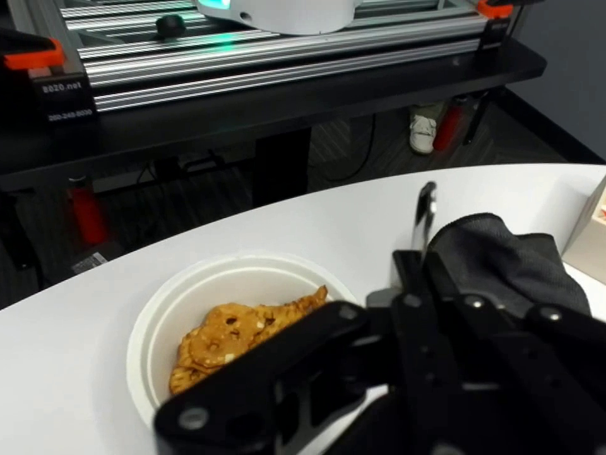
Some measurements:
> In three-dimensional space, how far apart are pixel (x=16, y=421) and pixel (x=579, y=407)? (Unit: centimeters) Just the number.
34.1
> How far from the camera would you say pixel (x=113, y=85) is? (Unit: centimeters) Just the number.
38.1
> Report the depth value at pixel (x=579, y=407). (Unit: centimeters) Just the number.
7.7
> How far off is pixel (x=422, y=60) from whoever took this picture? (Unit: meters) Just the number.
0.521
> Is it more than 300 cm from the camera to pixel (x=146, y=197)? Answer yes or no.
No
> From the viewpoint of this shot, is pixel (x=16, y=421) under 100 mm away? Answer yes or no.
No
